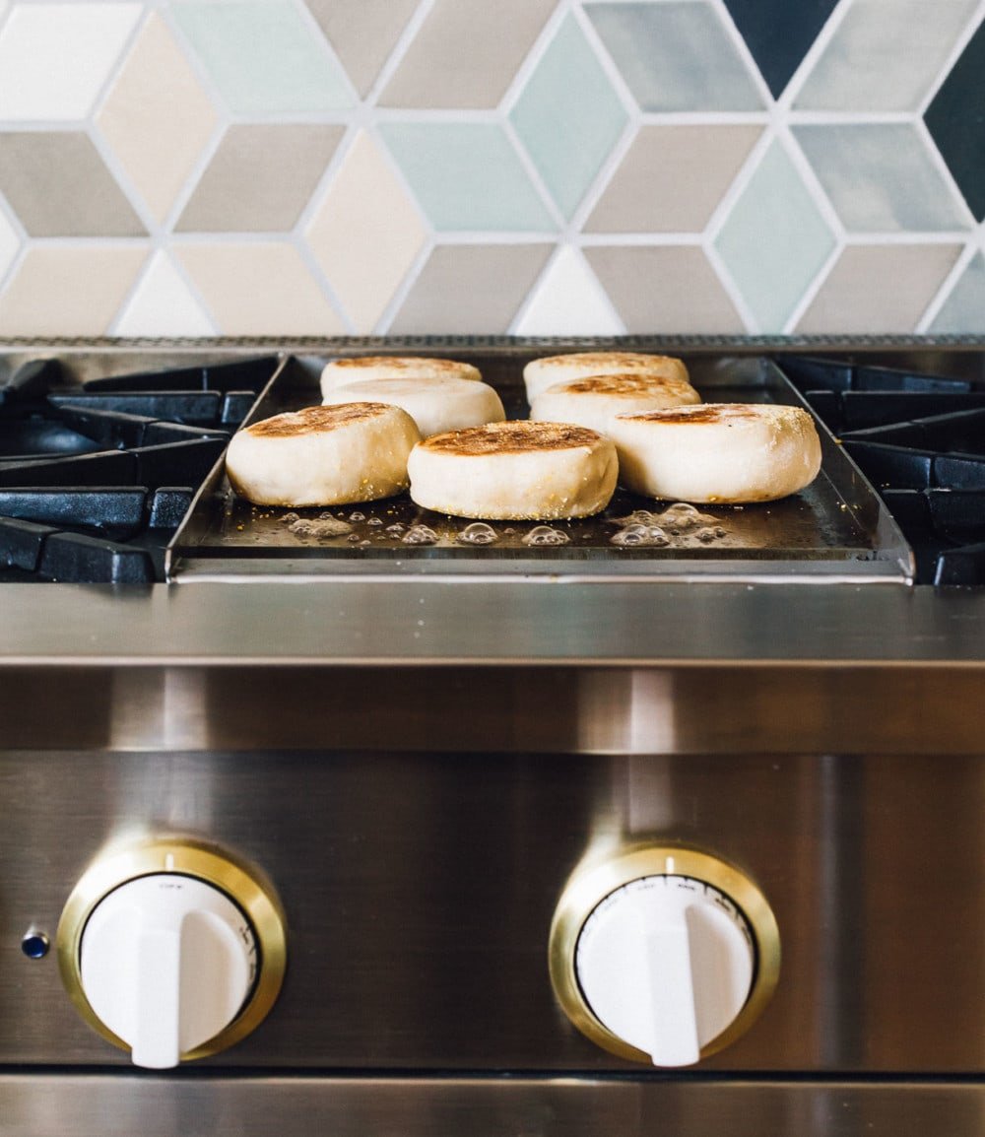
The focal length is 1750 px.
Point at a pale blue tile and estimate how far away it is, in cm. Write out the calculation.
Position in the image: (569, 116)
Edges: (569, 16), (569, 219)
Size in the image = 219 - 16 = 203 px
Physical size ≈ 12.3 cm
Depth = focal length * physical size / size in the image = 1750 * 12.3 / 203 = 106.0 cm
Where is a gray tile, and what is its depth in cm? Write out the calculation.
Position in the image: (672, 179)
Edges: (587, 230), (760, 127)
Size in the image = sqrt((760 - 587)^2 + (230 - 127)^2) = 201 px
Physical size ≈ 12.3 cm
Depth = focal length * physical size / size in the image = 1750 * 12.3 / 201 = 107.1 cm
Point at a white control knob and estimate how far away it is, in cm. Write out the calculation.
Position in the image: (663, 953)
Edges: (551, 949), (778, 960)
Size in the image = sqrt((778 - 551)^2 + (960 - 949)^2) = 227 px
Physical size ≈ 8.6 cm
Depth = focal length * physical size / size in the image = 1750 * 8.6 / 227 = 66.3 cm
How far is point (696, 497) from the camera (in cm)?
82.2
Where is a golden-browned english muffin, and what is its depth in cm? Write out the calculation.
Position in the image: (717, 452)
Edges: (620, 452), (820, 450)
Size in the image = sqrt((820 - 620)^2 + (452 - 450)^2) = 200 px
Physical size ≈ 9.4 cm
Depth = focal length * physical size / size in the image = 1750 * 9.4 / 200 = 82.2 cm
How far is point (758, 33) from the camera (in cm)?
104.6
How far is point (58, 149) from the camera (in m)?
1.069
